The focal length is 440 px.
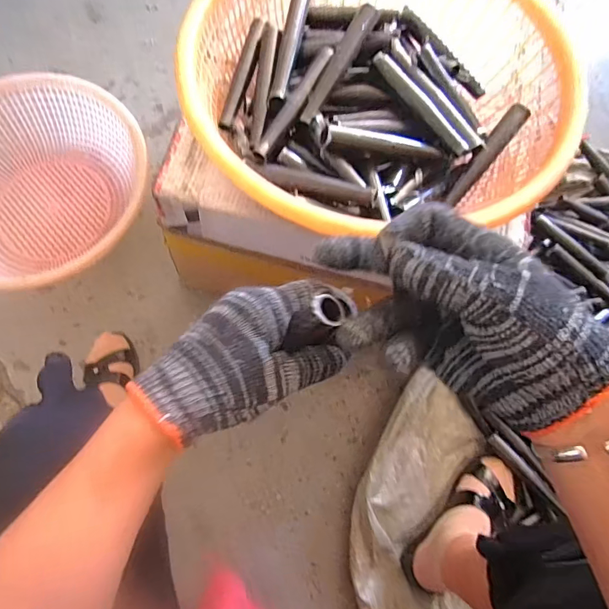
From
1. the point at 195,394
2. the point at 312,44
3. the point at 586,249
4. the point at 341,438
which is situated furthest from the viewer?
the point at 586,249

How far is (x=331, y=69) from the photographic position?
48.7 centimetres

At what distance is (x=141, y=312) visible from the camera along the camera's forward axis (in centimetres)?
77.0

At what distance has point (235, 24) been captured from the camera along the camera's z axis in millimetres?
522

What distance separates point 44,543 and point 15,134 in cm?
83.0

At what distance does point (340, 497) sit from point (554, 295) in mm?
587

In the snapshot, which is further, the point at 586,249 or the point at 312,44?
the point at 586,249

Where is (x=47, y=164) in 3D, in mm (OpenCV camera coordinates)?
(-503, -273, 802)

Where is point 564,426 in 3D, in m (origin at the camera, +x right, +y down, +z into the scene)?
(0.128, 0.061, 0.240)

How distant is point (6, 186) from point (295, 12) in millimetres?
639

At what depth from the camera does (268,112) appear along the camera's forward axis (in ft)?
1.602

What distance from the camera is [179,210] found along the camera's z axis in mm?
540

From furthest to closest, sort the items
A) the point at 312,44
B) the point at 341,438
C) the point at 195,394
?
the point at 341,438 > the point at 312,44 > the point at 195,394

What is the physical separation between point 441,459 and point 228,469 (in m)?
0.342

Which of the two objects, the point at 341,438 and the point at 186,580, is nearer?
the point at 186,580

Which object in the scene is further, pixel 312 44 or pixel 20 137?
pixel 20 137

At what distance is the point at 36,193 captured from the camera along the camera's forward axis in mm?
800

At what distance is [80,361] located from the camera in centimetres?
71.6

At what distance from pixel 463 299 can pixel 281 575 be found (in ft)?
2.002

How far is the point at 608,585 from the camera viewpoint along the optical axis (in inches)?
9.98

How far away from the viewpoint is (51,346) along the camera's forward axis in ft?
2.364

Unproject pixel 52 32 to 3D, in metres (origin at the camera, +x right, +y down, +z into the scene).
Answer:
(-0.565, -0.607, 0.920)

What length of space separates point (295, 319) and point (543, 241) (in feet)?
2.497
